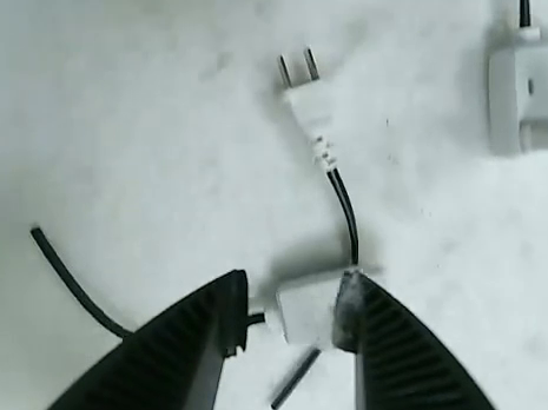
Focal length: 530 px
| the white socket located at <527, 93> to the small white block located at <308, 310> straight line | 5 in |
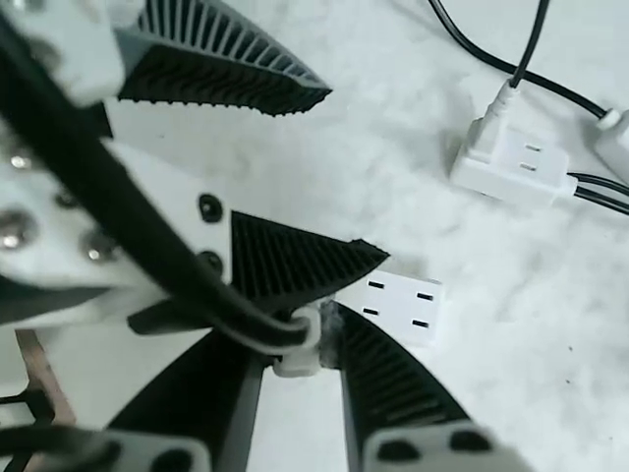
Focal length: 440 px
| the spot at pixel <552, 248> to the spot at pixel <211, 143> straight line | 7 in |
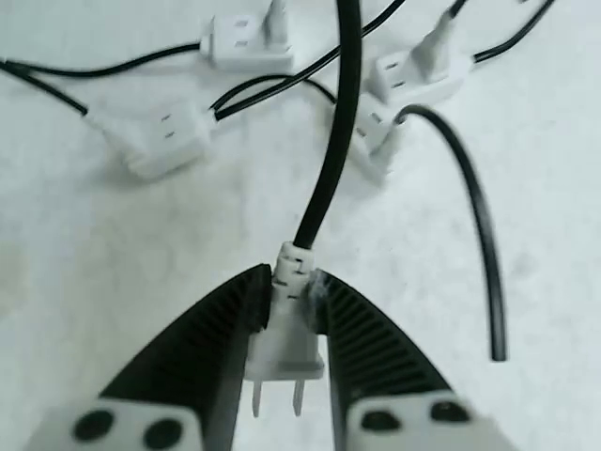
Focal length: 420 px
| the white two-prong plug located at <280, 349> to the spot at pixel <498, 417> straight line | 6 in |
